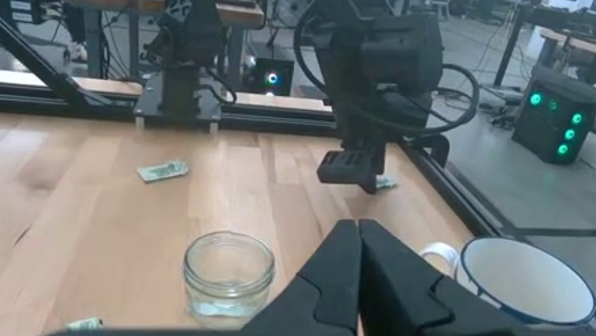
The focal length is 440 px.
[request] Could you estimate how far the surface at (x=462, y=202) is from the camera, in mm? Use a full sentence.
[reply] The range from the camera to the surface at (x=462, y=202) is 568 mm.
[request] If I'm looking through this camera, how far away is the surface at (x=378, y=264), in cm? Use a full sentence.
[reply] The surface at (x=378, y=264) has a depth from the camera of 8.1 cm.
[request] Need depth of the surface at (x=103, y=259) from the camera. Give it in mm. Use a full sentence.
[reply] The estimated depth of the surface at (x=103, y=259) from the camera is 402 mm.
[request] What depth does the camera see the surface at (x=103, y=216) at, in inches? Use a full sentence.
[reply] The surface at (x=103, y=216) appears at a camera distance of 18.2 in.
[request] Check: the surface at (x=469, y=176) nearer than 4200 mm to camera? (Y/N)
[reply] Y
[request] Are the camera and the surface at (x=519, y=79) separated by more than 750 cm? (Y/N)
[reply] N
